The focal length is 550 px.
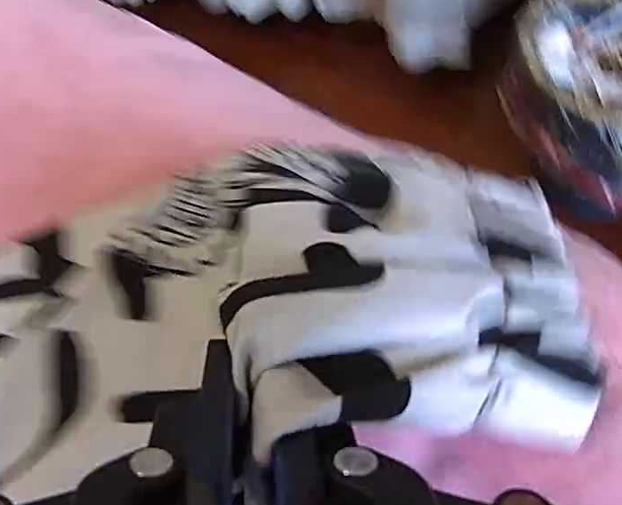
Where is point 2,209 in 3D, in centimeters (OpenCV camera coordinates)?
(-16.2, -2.1, 25.3)

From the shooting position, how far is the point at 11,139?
0.277m

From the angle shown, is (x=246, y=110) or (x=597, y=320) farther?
(x=246, y=110)

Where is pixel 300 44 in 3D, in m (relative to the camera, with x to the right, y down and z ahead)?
(-0.015, -0.388, 0.970)

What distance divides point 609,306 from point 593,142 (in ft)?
1.459

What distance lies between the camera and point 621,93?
0.514 meters

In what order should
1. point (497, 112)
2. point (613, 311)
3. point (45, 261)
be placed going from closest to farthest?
point (613, 311), point (45, 261), point (497, 112)

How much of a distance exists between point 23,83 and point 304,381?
301mm

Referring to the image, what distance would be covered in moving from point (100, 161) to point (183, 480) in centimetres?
20.3

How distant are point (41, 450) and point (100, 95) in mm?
189

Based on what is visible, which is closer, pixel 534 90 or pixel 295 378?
pixel 295 378

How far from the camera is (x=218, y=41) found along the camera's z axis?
1.051m

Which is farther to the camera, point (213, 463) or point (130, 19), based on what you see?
point (130, 19)

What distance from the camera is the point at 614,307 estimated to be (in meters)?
0.156

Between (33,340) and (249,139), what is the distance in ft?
0.400

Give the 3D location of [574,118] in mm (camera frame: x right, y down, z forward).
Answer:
(285, -136, 522)

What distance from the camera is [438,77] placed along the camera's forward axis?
0.846 metres

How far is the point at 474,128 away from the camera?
2.576ft

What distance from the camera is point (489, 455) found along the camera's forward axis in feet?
0.472

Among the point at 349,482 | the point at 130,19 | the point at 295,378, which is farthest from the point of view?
the point at 130,19

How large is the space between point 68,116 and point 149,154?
72 mm

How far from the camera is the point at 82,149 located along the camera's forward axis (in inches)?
9.97

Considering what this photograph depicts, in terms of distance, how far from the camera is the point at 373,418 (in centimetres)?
9.6
